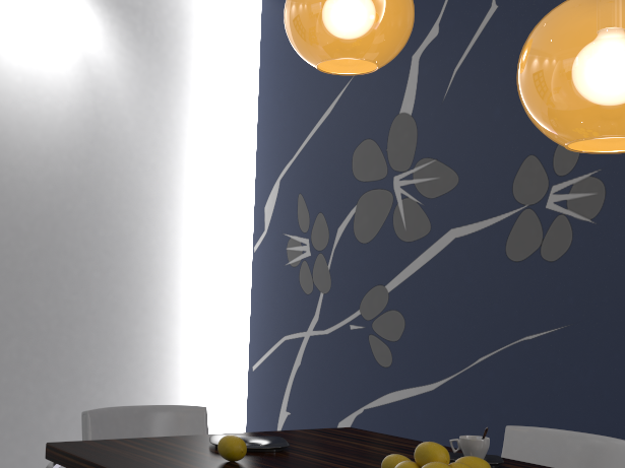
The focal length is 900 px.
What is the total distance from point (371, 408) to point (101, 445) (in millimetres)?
2241

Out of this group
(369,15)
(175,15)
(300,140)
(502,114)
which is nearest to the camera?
(369,15)

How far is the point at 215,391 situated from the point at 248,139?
1651 mm

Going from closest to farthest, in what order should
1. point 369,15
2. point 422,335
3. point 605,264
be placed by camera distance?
1. point 369,15
2. point 605,264
3. point 422,335

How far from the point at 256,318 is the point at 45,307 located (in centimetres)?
125

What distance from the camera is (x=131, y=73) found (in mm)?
5439

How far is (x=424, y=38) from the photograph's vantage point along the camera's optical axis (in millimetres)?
4477

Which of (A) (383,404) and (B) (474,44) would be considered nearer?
(B) (474,44)

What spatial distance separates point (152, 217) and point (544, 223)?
2.55 m

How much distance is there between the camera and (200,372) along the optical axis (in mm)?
5629

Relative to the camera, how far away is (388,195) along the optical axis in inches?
181

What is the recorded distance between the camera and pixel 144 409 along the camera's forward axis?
11.1ft

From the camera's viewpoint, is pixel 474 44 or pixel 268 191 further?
pixel 268 191

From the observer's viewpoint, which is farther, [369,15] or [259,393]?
[259,393]

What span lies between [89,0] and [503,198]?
9.21 feet

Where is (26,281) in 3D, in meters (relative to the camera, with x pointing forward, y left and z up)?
(4.97, 1.60, -0.27)

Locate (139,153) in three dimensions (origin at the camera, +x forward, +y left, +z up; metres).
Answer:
(5.44, 1.06, 0.49)

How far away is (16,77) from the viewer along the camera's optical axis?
4996 millimetres

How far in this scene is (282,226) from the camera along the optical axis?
5.32m

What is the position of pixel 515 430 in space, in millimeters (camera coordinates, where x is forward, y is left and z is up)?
(3299, -725, -706)

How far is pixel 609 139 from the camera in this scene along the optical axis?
194 cm

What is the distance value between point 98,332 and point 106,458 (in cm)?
298

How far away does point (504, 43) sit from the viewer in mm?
4064
